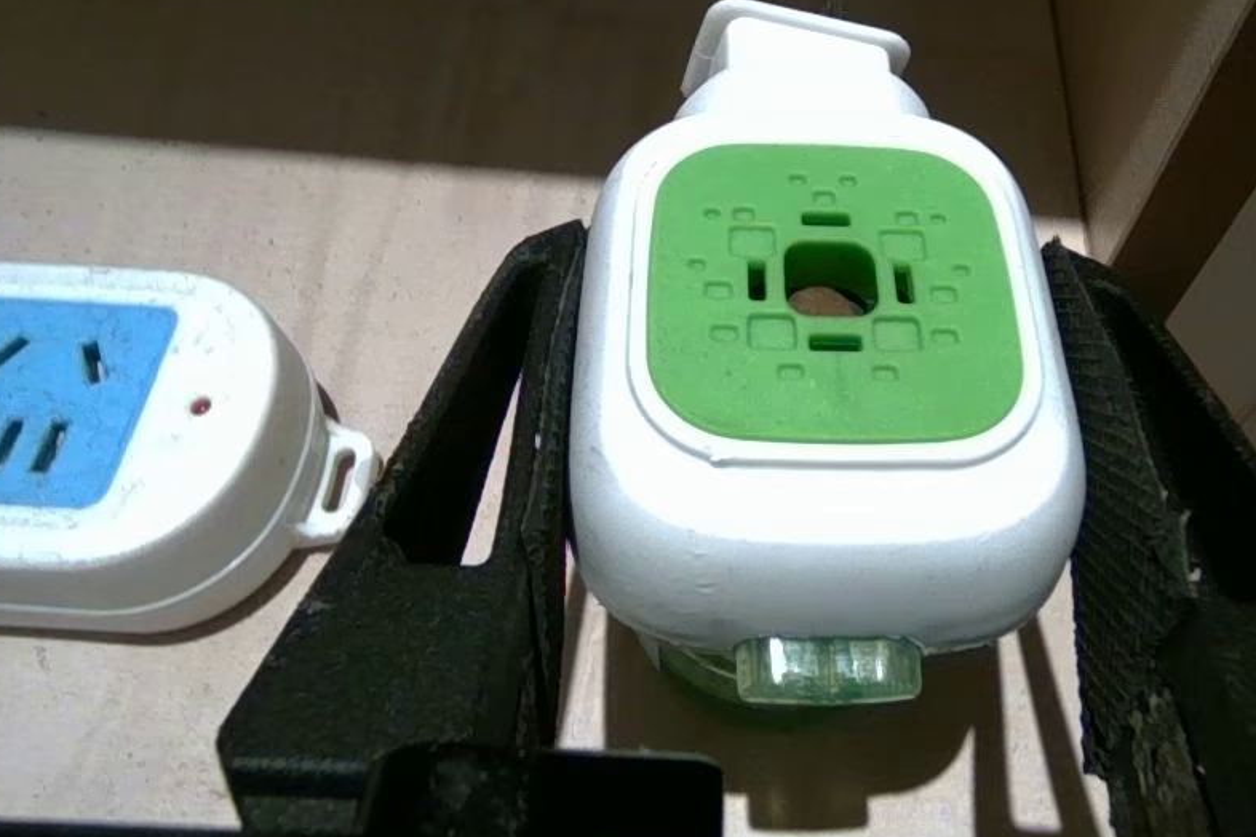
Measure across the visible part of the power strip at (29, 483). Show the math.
Physical size ≈ 5.8 cm
Edges: (22, 625), (41, 266)
Apparent size = √((41 - 22)² + (625 - 266)²) = 360 px
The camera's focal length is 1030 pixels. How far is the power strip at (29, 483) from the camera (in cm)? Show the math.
Depth = focal length · physical size / apparent size = 1030 · 5.8 / 360 = 16.6 cm
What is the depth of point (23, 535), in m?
0.146
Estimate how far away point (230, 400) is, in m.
0.161
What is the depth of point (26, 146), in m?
0.225
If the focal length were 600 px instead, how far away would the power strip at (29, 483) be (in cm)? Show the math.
Depth = focal length · physical size / apparent size = 600 · 5.8 / 360 = 9.7 cm
